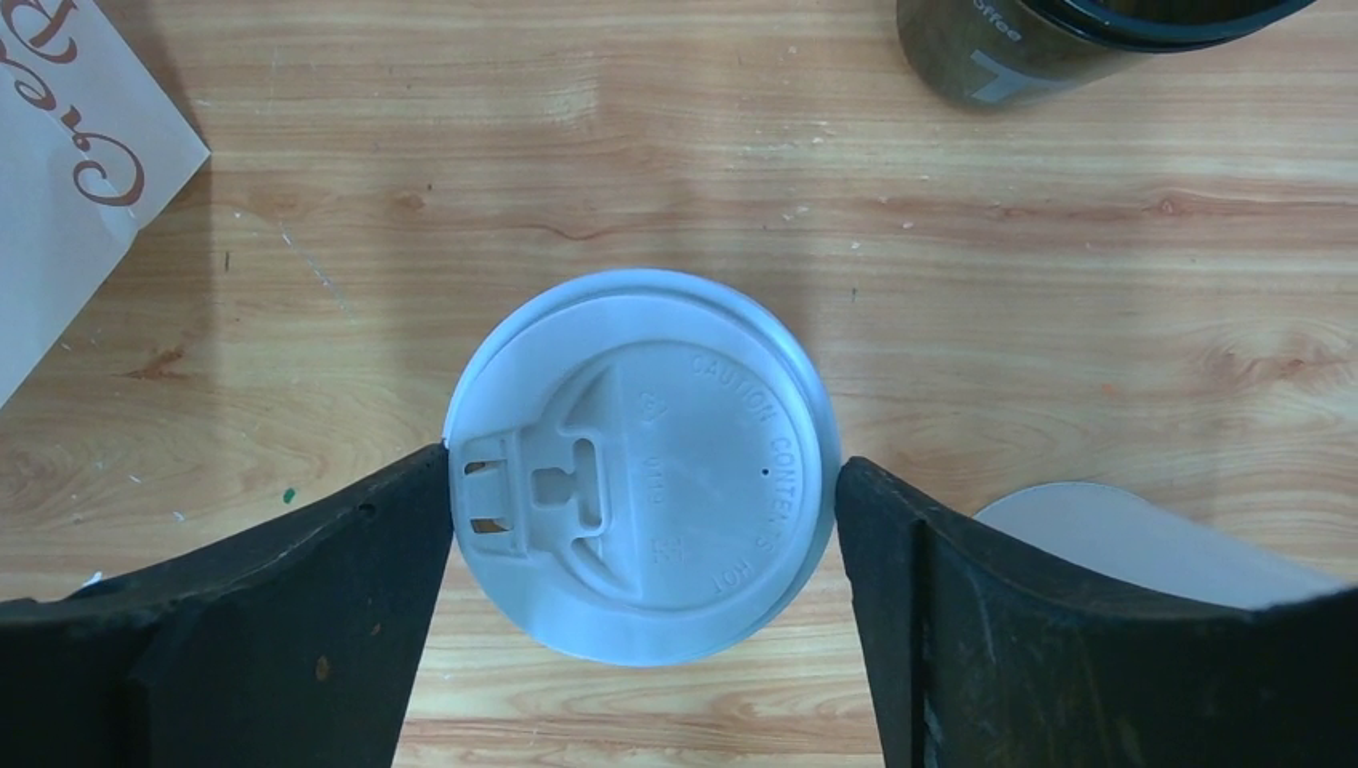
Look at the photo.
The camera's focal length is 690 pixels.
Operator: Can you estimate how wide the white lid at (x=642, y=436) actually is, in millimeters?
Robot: 81 millimeters
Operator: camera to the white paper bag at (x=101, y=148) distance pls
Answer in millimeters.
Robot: 196 millimeters
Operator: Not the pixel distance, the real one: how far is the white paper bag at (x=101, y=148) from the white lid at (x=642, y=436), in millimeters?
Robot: 184 millimeters
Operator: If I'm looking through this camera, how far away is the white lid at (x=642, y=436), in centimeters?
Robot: 14.4 centimeters
